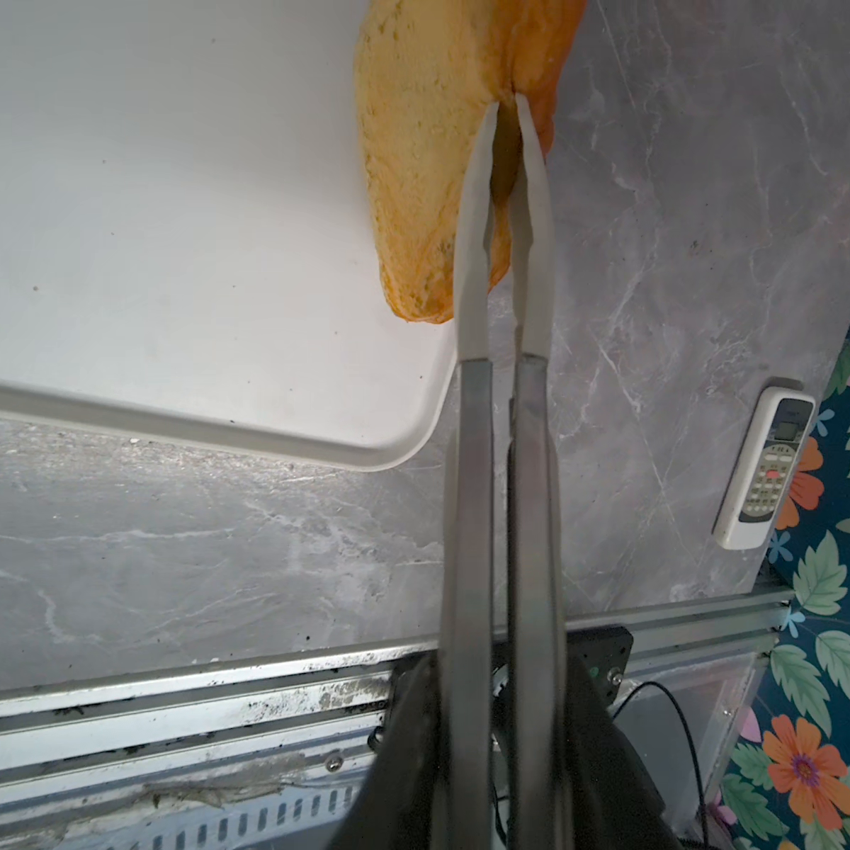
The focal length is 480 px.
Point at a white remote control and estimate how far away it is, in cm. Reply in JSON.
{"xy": [779, 429], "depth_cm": 38.0}
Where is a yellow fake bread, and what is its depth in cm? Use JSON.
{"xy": [420, 128], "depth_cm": 15.5}
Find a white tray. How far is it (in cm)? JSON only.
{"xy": [80, 225], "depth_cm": 18.3}
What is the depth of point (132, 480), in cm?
22.0
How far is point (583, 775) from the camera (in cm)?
6.1
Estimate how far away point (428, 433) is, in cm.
26.1
